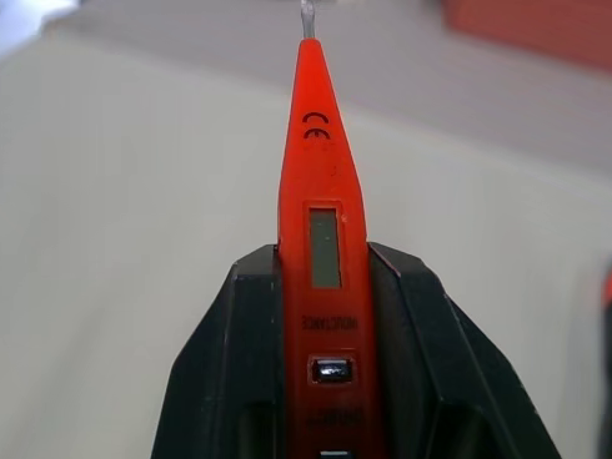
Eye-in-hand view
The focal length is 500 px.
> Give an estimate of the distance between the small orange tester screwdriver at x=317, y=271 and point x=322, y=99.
Approximately 44 mm
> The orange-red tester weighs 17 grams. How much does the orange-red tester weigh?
The orange-red tester weighs 17 grams.
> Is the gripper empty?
No, it's holding something.
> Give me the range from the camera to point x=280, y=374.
Approximately 62 mm
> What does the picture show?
A dark gripper holds an orange-red voltage tester screwdriver with a small display above a blurry, pale surface.
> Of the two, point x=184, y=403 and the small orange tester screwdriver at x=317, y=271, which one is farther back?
The small orange tester screwdriver at x=317, y=271
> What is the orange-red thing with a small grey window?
A voltage tester screwdriver.
